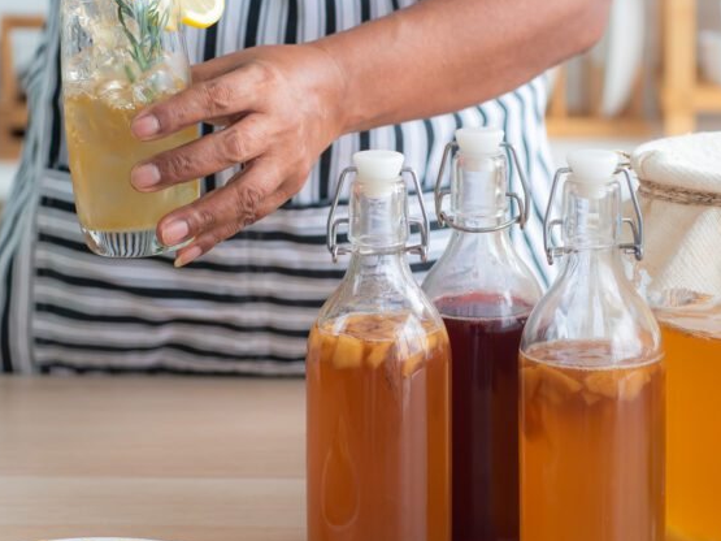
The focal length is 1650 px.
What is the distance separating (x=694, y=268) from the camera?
925mm

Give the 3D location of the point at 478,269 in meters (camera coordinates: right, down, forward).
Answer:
(0.07, 0.00, 0.98)

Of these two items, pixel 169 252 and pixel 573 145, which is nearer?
pixel 169 252

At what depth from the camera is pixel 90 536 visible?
1.08m

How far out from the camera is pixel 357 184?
35.7 inches

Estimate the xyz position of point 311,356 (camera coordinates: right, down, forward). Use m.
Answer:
(-0.03, 0.05, 0.93)

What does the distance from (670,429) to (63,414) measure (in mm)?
556

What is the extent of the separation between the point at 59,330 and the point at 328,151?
0.99 feet

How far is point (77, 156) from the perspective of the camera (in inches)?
41.4

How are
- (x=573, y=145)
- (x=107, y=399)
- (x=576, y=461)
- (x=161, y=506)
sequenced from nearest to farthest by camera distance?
(x=576, y=461) < (x=161, y=506) < (x=107, y=399) < (x=573, y=145)

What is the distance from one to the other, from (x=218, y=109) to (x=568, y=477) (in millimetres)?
300

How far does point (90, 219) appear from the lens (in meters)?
1.06

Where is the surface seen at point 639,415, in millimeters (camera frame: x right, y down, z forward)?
(153, 79, 902)

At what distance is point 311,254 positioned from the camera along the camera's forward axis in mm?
1468

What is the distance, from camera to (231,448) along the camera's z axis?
1261 millimetres

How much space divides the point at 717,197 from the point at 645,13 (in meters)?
2.16

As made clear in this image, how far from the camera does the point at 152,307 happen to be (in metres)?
1.50

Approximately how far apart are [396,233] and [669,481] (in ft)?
0.78

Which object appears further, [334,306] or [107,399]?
[107,399]

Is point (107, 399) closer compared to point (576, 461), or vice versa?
point (576, 461)

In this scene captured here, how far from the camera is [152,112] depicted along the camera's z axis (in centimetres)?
97

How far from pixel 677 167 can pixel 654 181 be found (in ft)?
0.07

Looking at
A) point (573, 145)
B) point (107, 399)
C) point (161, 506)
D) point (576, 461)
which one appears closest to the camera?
point (576, 461)
